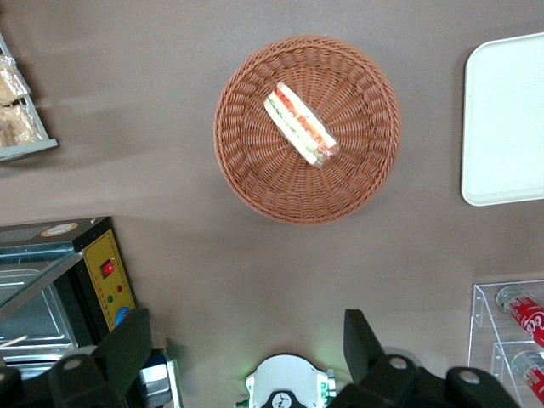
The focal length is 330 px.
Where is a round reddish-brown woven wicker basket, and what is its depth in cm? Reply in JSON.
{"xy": [254, 173], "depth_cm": 58.7}
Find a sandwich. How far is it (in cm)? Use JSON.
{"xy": [299, 126], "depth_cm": 47.2}
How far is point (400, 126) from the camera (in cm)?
50.1
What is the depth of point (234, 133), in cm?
55.5
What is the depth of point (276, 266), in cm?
66.4
